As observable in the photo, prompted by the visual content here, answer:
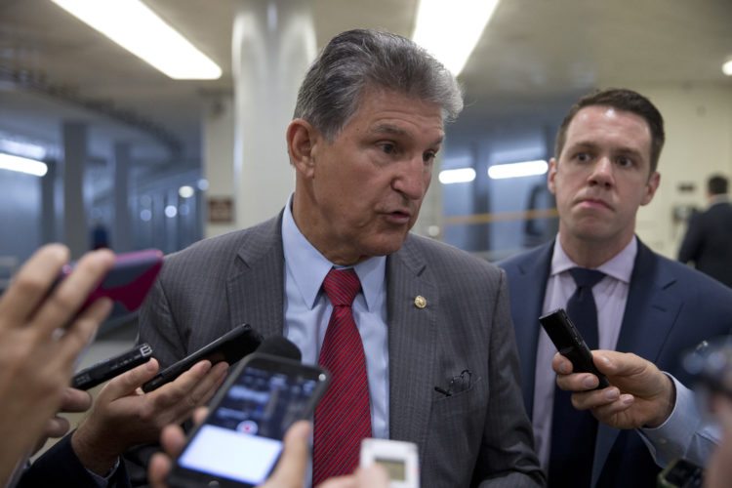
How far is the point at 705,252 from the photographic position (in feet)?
21.0

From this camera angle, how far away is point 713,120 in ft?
32.8

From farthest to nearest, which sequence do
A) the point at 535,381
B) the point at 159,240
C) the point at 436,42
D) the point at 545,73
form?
the point at 159,240, the point at 545,73, the point at 436,42, the point at 535,381

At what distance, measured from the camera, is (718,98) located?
10.0 m

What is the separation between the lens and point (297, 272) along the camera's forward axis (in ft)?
5.75

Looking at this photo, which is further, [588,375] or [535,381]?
[535,381]

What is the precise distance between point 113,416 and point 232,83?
9257 millimetres

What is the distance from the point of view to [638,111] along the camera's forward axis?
2.26m

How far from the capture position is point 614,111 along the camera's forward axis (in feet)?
7.40

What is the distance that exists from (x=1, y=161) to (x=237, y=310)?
18.8 meters

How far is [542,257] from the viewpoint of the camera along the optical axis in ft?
7.75

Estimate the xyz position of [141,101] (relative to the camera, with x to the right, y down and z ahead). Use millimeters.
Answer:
(-3972, -2524, 11438)

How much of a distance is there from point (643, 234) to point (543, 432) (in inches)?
349

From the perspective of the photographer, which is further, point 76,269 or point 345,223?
point 345,223

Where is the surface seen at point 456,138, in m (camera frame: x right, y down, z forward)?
(2.24, -2.63, 16.09)

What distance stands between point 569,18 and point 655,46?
179cm

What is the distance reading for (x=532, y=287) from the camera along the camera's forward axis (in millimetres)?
2277

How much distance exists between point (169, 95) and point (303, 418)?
10.8 metres

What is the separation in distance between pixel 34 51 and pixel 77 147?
6045mm

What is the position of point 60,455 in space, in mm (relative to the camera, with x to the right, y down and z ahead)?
(-651, 450, 1379)

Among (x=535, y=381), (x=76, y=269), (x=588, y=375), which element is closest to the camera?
(x=76, y=269)

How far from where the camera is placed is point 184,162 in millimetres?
18062

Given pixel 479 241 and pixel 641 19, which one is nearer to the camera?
pixel 641 19
